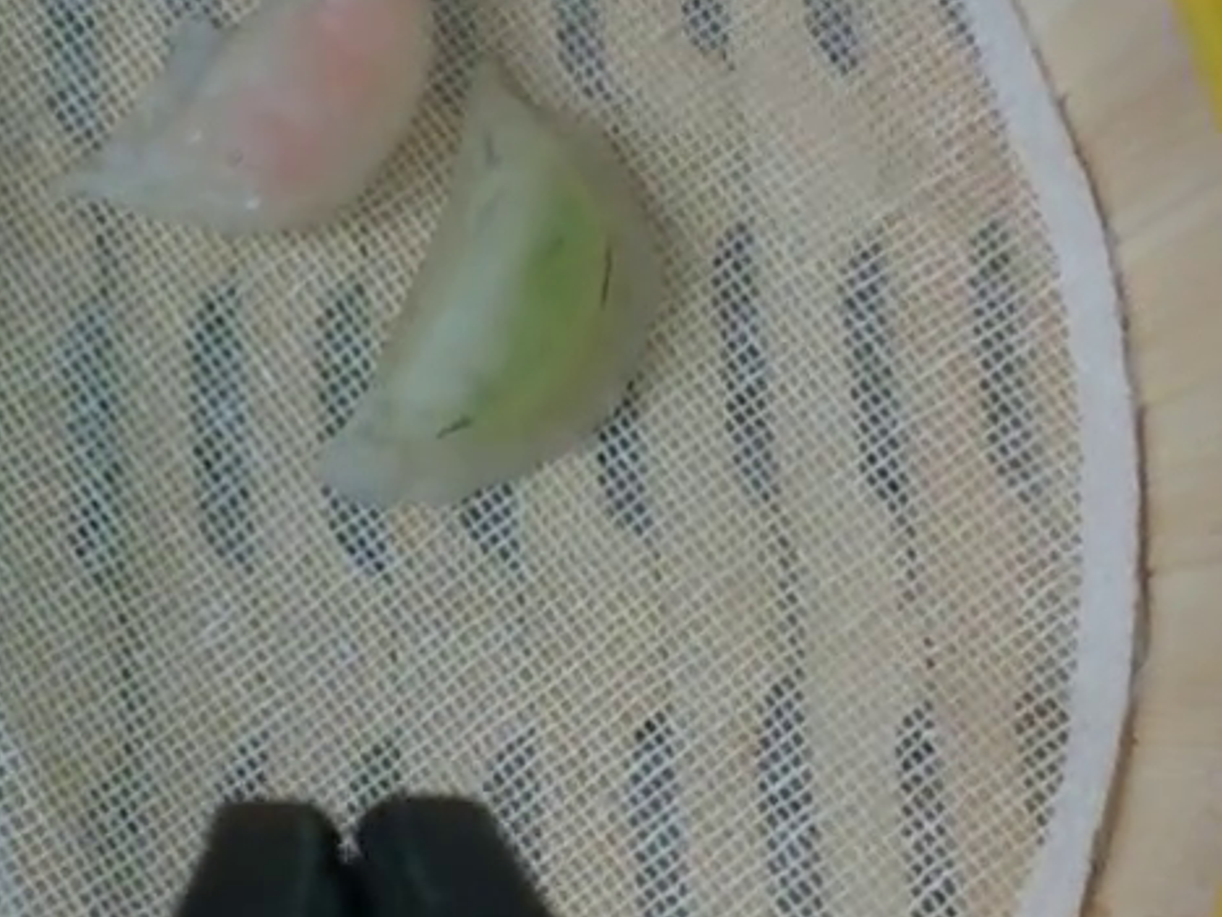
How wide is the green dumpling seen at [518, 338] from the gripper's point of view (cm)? About 2.5 cm.
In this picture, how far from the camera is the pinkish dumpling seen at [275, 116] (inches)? I'd say 10.0 in.
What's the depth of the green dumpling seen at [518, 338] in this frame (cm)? Depth: 24.6 cm.
